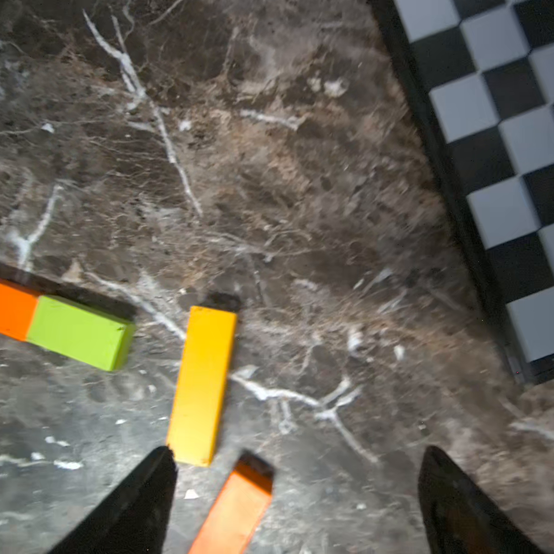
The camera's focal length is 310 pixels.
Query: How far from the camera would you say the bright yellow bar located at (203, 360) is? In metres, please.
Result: Maybe 0.197 metres.
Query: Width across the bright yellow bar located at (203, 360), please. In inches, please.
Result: Maybe 1.2 inches.
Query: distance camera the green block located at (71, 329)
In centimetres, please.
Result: It's about 20.0 centimetres away.
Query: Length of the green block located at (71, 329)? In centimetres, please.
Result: I make the green block located at (71, 329) about 6.4 centimetres.
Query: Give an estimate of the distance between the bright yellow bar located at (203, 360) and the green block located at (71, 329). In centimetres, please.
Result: It comes to 8.8 centimetres.
